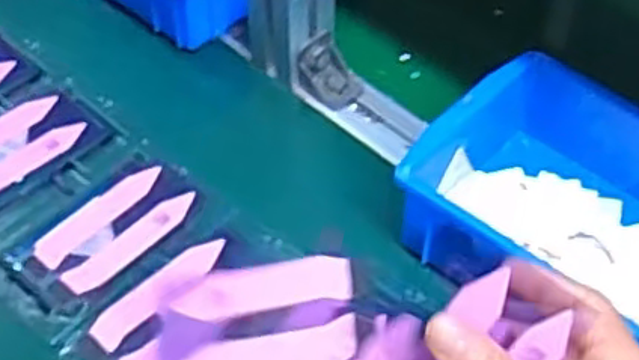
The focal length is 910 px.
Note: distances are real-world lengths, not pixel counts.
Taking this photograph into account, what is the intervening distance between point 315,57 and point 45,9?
0.20 m

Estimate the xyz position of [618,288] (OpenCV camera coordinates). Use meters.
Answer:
(0.158, 0.057, 0.480)

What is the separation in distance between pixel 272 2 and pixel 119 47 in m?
0.12

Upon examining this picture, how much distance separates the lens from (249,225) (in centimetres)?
52.1

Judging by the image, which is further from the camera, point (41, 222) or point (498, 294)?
point (41, 222)

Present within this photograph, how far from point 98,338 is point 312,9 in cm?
23.6

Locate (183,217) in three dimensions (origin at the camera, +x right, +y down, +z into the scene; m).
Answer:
(-0.077, 0.021, 0.519)

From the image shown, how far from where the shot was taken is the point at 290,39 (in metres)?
0.56

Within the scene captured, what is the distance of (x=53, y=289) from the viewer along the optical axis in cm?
49.4

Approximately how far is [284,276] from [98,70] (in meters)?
0.26

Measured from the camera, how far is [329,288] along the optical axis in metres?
0.39

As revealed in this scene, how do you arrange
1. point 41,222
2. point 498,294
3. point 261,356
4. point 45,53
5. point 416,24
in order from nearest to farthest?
point 498,294
point 261,356
point 41,222
point 45,53
point 416,24

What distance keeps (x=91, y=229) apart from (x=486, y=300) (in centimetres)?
25.4

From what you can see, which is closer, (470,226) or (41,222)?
(470,226)

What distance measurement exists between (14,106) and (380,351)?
323mm

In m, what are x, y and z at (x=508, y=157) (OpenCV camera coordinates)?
(0.115, -0.014, 0.552)

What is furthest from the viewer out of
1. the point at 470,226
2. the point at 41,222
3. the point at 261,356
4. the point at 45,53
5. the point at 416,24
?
the point at 416,24

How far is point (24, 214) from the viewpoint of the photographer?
1.721 ft

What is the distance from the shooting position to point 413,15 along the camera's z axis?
906mm

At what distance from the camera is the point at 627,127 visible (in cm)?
54.7

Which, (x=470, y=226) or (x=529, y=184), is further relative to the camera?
(x=529, y=184)

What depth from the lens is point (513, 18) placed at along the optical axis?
891mm

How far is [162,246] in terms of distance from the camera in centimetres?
50.8
